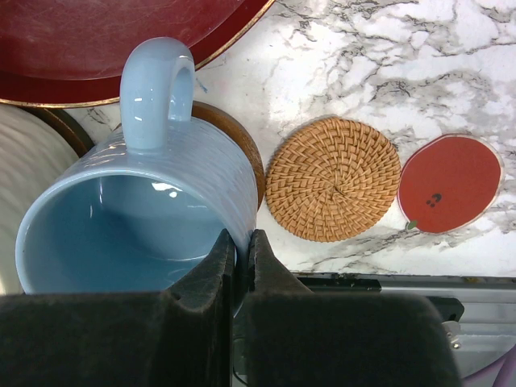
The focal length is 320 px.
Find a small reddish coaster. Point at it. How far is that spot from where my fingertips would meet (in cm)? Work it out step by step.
Where the fingertips would meet: pixel (248, 237), depth: about 14.9 cm
Small reddish coaster: pixel (452, 176), depth: about 23.9 cm
Forward = object depth - fingertip depth = 23.9 - 14.9 = 9.0 cm
Right of the fingertips: about 15.3 cm
Down from the fingertips: about -3.4 cm
Distance = sqrt(forward^2 + right^2 + down^2) = sqrt(9.0^2 + 15.3^2 + (-3.4)^2) = 18.1 cm
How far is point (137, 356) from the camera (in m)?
0.036
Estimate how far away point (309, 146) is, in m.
0.213
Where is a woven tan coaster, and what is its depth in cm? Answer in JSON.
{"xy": [334, 173], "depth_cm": 22.4}
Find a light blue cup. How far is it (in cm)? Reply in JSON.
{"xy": [135, 214], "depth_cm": 17.3}
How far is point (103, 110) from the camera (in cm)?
19.6
